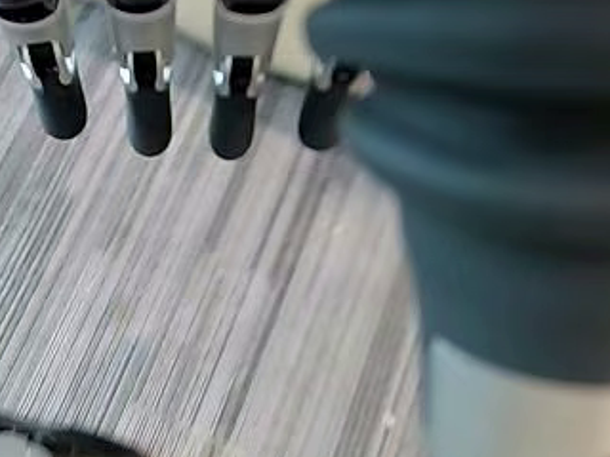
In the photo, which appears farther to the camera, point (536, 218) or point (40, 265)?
point (40, 265)

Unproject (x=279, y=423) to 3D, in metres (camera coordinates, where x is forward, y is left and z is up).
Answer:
(0.565, 0.026, -0.186)

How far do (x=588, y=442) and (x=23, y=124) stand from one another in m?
0.62

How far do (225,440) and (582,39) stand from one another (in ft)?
1.83

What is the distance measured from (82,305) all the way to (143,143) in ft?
1.35

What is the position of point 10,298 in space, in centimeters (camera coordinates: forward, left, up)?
(54.4, 28.2, -6.7)

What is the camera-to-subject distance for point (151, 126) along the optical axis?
8.09 inches

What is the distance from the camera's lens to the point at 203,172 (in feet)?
2.00

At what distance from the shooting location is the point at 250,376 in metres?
0.57

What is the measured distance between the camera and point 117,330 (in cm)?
55.6

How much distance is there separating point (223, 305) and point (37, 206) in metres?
0.21

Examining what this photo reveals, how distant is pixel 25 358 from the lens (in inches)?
20.99

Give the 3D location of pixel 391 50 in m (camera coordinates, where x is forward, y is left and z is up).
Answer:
(0.053, -0.007, 0.015)

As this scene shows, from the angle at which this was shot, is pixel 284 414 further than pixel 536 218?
Yes

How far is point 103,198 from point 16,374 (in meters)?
0.19

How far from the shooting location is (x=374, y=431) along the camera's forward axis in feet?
1.90

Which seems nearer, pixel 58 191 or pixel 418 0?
pixel 418 0

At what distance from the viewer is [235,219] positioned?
60.3cm

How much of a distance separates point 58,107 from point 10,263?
1.434ft

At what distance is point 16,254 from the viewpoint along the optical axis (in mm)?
554

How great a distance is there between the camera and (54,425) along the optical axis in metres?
0.53
